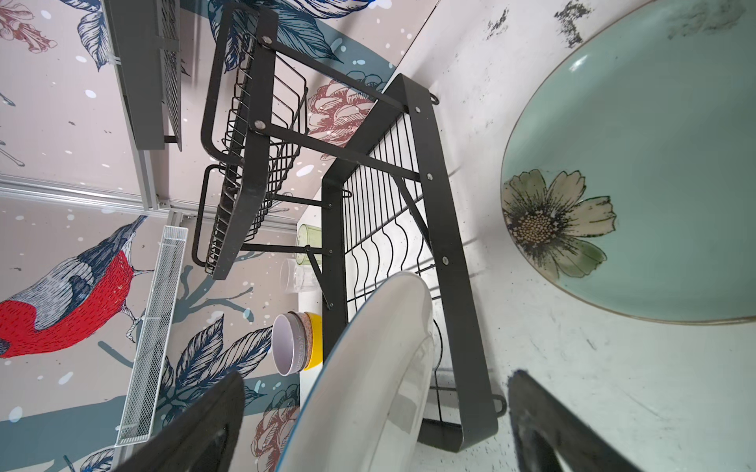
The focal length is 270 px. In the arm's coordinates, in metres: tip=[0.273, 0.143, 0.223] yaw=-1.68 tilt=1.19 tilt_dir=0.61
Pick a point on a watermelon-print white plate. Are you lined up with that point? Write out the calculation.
Watermelon-print white plate: at (368, 367)
Going straight down, the gripper lands at: (613, 349)
Error right in the picture: about -0.019 m
Error up in the picture: about 0.002 m
Picture right, in the arm's axes = (cos(yaw), sin(yaw)) = (cos(-1.68), sin(-1.68)) = (-0.109, -0.994)
Picture up, in the arm's axes = (-sin(yaw), cos(yaw)) = (0.994, -0.109)
Move = error right * picture right + error up * picture up = -0.019 * (-0.109, -0.994) + 0.002 * (0.994, -0.109) = (0.004, 0.019) m
New position = tip + move = (0.273, 0.143) + (0.004, 0.019) = (0.277, 0.162) m
Length of the move = sqrt(0.004^2 + 0.019^2) = 0.019 m
Lined up (within 0.02 m)? 0.019 < 0.02, so yes
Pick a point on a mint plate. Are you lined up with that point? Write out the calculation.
Mint plate: at (655, 163)
Going straight down, the gripper lands at: (613, 349)
Error right in the picture: about 0.054 m
Error up in the picture: about 0.118 m
Picture right, in the arm's axes = (cos(yaw), sin(yaw)) = (cos(-1.68), sin(-1.68)) = (-0.109, -0.994)
Picture up, in the arm's axes = (-sin(yaw), cos(yaw)) = (0.994, -0.109)
Move = error right * picture right + error up * picture up = 0.054 * (-0.109, -0.994) + 0.118 * (0.994, -0.109) = (0.111, -0.067) m
New position = tip + move = (0.273, 0.143) + (0.111, -0.067) = (0.384, 0.076) m
Length of the move = sqrt(0.111^2 + (-0.067)^2) = 0.130 m
Lined up (within 0.02 m)? 0.130 >= 0.02, so no
